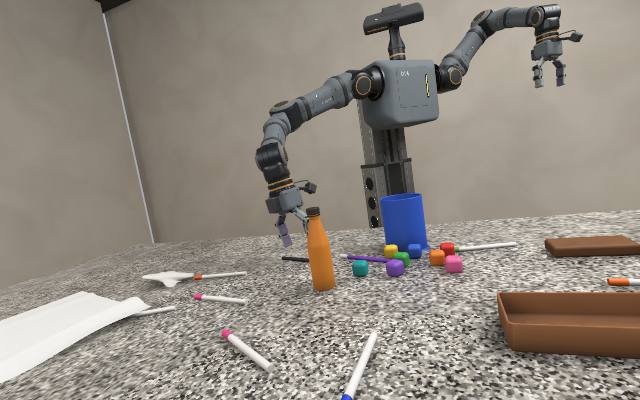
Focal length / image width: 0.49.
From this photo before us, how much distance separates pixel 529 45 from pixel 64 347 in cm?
236.9

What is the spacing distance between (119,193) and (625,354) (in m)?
3.117

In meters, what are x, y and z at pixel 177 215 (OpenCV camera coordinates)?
(-1.304, 0.142, 2.971)

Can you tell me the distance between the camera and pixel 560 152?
188.3 centimetres

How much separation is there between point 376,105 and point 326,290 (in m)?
0.817

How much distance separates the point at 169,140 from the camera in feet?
9.394

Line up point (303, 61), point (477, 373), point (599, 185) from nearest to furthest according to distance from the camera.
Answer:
point (477, 373), point (599, 185), point (303, 61)

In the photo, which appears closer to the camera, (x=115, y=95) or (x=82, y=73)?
(x=82, y=73)

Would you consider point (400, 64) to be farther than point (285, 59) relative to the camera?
No

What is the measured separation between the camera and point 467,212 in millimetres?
2109

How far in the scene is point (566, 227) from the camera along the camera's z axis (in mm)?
781

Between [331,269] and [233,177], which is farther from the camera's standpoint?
[233,177]

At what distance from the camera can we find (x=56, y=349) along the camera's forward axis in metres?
0.541

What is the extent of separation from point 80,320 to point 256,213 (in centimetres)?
201.2

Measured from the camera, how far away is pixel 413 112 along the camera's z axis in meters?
1.208

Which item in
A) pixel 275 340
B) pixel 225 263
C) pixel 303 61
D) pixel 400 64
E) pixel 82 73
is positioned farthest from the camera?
pixel 82 73

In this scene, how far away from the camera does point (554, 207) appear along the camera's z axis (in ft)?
6.356

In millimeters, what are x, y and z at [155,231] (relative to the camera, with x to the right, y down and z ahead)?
(-1570, 301, 3099)

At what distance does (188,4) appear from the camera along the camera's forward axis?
2577mm

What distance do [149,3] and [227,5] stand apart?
2.542 feet

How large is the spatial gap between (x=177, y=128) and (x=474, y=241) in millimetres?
2686

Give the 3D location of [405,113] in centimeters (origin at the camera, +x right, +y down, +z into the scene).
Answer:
(31.4, -31.8, 119.4)

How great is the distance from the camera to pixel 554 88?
184.4 centimetres
